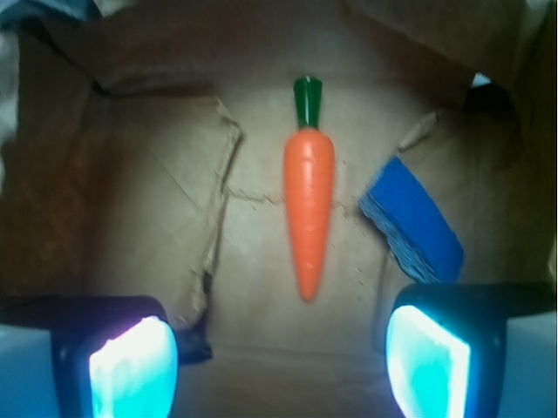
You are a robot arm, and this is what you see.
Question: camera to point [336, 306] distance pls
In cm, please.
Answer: 17 centimeters

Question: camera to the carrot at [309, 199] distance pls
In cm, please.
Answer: 16 centimeters

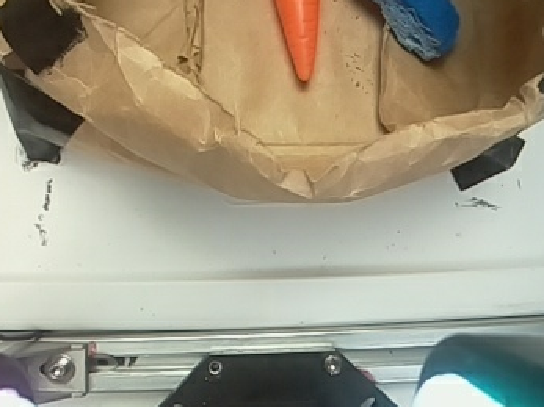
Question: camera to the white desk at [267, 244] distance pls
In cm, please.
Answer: 28 centimeters

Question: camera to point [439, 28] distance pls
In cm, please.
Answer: 28 centimeters

